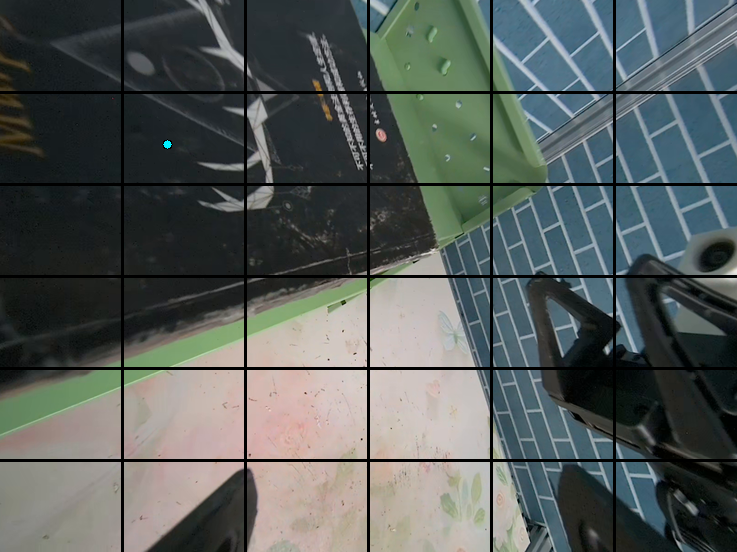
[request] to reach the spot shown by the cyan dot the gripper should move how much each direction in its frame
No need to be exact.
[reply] Left 7 cm, up 8 cm, forward 4 cm.
